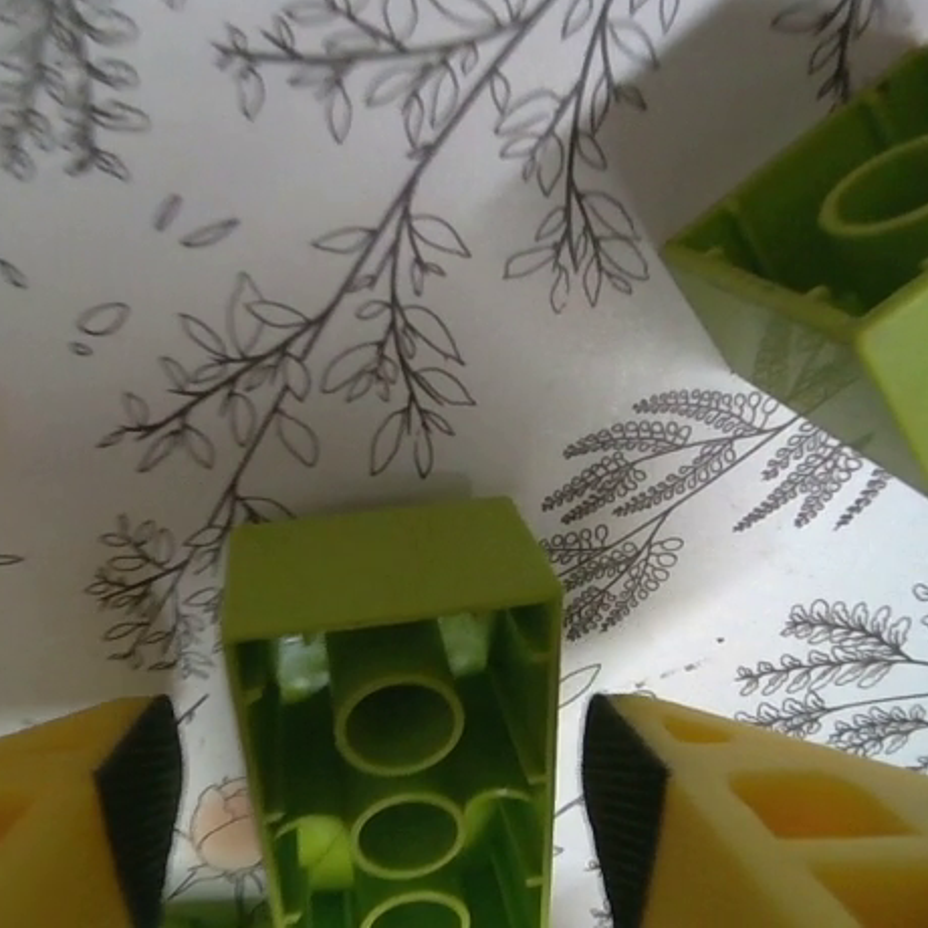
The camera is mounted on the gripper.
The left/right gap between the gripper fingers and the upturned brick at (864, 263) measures 4 centimetres to the right.
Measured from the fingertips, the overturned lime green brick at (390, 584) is 3 centimetres away.
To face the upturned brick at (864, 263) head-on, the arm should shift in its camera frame up.
